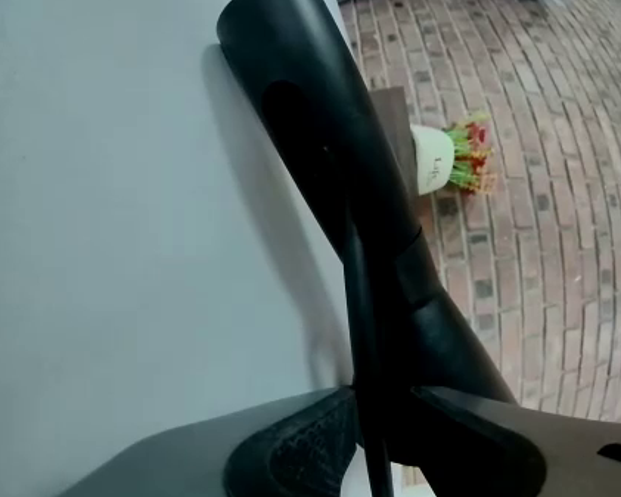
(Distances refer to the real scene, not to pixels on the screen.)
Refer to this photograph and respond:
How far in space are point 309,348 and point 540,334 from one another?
538mm

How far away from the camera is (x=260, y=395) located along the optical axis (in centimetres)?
7.7

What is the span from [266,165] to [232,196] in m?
0.025

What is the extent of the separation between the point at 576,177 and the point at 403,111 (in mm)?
455

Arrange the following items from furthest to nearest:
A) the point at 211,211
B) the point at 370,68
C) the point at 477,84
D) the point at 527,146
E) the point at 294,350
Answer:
the point at 370,68 > the point at 477,84 > the point at 527,146 > the point at 294,350 > the point at 211,211

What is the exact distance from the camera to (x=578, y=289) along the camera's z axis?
26.0 centimetres

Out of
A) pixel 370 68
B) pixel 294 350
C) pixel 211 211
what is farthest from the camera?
pixel 370 68

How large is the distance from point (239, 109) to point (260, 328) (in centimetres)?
8.6

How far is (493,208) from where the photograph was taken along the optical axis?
366 millimetres

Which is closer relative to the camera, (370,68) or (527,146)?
(527,146)

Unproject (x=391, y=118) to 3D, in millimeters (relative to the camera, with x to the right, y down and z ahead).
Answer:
(113, -205, 311)

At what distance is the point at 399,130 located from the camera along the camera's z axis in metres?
0.311

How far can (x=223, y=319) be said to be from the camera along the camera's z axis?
73 mm

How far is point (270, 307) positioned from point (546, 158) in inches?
24.63

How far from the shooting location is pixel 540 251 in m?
0.313

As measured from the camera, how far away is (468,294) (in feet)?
1.234

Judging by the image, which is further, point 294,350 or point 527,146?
point 527,146

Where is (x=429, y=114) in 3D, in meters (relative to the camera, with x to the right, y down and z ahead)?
(0.254, -0.324, 0.436)

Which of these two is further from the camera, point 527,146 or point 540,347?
point 527,146

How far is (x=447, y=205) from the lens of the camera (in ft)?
1.339

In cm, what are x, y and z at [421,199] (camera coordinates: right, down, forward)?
(22.7, -10.9, 43.2)

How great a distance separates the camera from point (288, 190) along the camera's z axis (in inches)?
4.40

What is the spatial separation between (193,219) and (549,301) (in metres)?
0.593
